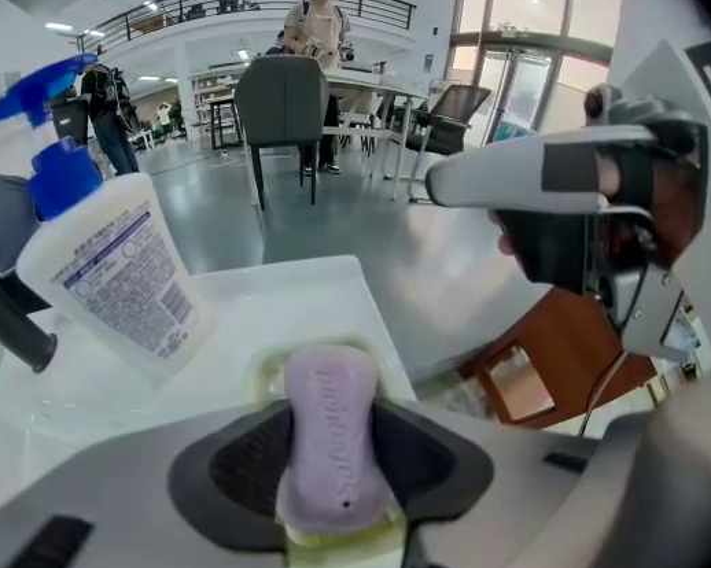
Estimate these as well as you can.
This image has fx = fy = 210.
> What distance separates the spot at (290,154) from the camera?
206.0 centimeters
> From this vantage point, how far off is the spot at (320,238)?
100.3 centimeters
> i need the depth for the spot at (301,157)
128.9 centimeters
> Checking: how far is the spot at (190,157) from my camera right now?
205.0 centimeters
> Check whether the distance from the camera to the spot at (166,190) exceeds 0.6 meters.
Yes
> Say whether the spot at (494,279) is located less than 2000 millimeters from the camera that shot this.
Yes
